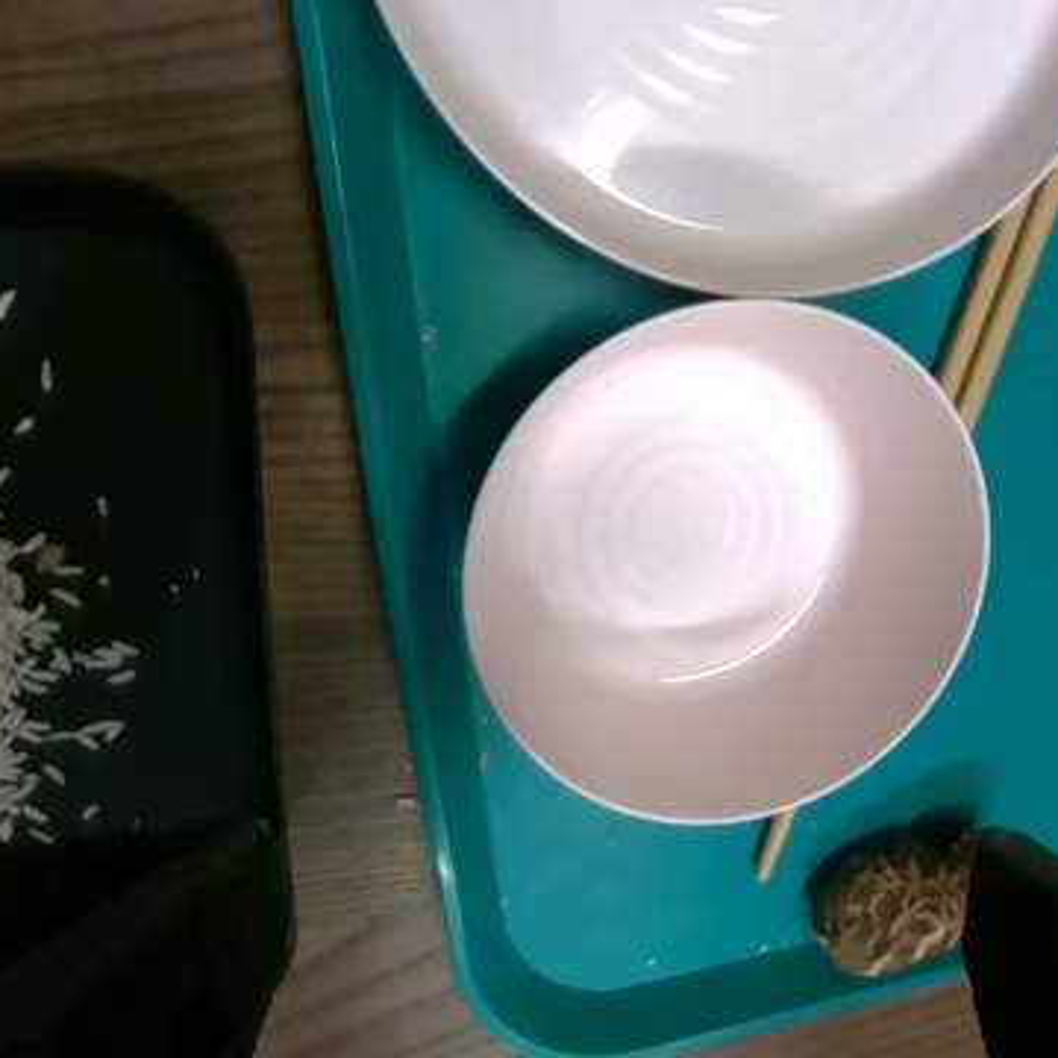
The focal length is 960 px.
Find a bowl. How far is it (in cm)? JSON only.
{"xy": [730, 530], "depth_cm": 24.6}
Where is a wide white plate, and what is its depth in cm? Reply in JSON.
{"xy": [777, 145], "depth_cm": 22.7}
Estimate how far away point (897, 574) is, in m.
0.238
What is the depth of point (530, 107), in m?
0.210
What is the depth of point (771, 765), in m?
0.236
